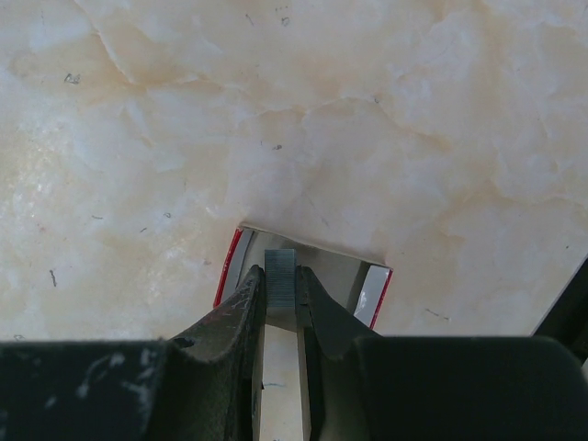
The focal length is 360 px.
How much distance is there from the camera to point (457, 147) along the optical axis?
157 mm

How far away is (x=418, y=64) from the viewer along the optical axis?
5.99 inches

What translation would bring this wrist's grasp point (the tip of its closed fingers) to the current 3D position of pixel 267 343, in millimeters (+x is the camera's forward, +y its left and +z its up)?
(12, 8, -34)

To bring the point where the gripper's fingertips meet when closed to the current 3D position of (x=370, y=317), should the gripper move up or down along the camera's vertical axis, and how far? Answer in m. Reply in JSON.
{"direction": "down", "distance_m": 0.022}

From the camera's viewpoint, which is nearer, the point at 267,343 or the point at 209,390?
the point at 209,390

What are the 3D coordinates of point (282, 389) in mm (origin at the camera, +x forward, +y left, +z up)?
(164, 5, -76)

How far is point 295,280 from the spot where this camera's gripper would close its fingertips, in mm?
6

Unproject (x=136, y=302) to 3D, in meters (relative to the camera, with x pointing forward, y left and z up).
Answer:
(0.155, 0.068, -0.034)

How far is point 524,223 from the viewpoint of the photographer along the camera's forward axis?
0.536 feet

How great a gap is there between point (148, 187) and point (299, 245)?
0.068m

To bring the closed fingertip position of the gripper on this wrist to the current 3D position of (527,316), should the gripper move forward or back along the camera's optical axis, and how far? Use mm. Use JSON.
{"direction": "forward", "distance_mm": 20}

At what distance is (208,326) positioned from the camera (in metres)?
0.084

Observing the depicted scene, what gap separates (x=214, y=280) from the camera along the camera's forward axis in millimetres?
157

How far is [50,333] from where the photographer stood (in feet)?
0.506

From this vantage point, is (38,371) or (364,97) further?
(364,97)

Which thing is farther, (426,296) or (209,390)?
(426,296)

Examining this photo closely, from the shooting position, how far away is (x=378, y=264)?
159 millimetres

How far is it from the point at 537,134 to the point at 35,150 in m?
0.215

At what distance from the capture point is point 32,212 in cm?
14.8

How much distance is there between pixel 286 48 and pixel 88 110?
85mm

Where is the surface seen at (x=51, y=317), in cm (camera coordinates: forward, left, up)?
(15.3, 10.4, -4.0)

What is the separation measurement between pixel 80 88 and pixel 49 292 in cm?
8.6

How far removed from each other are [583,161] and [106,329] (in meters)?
0.227

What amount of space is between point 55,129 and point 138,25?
0.054 m

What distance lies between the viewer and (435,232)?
16.1cm
